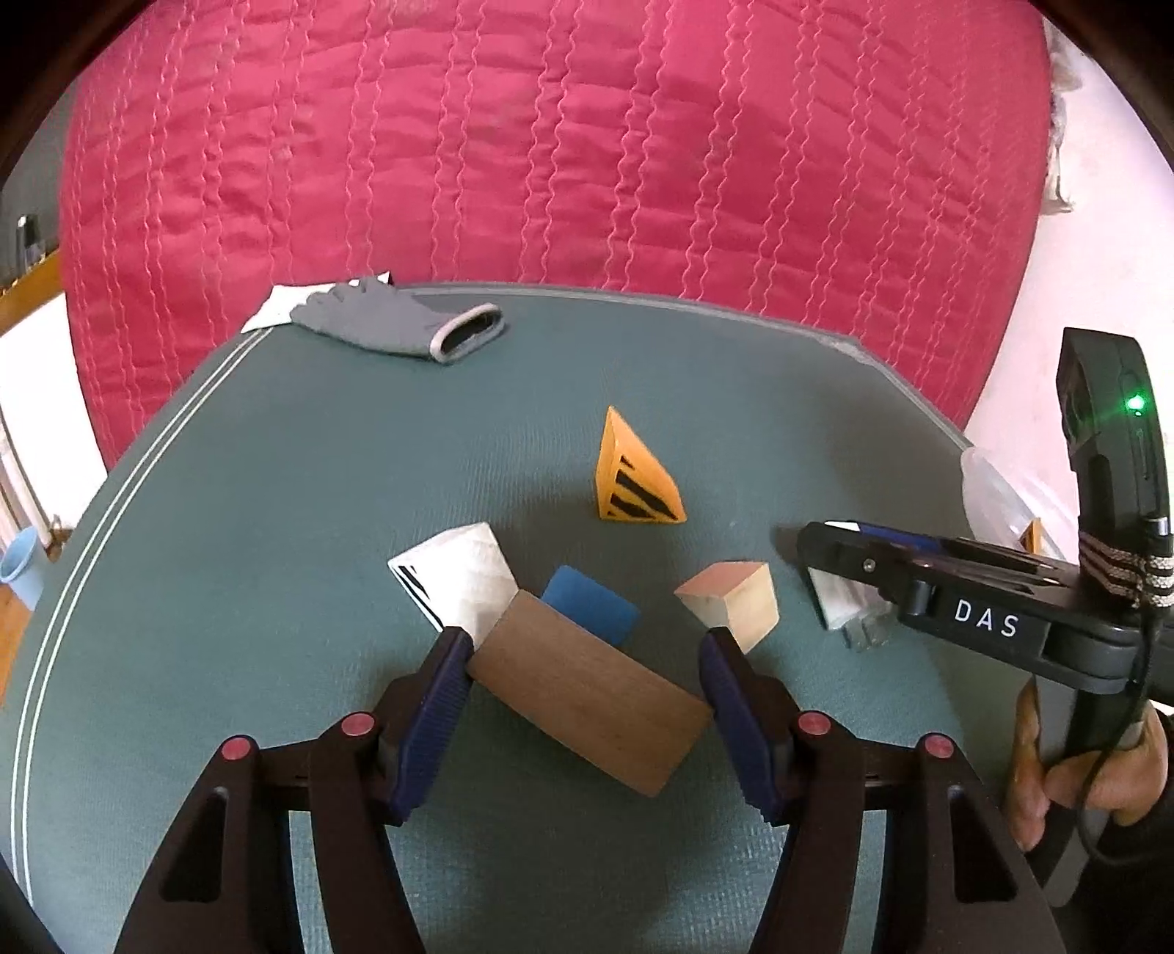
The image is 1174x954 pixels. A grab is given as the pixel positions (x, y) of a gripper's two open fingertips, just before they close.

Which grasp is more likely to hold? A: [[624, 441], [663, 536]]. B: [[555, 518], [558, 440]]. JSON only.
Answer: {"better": "A", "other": "misses"}

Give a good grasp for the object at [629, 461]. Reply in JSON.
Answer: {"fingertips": [[588, 441], [616, 533]]}

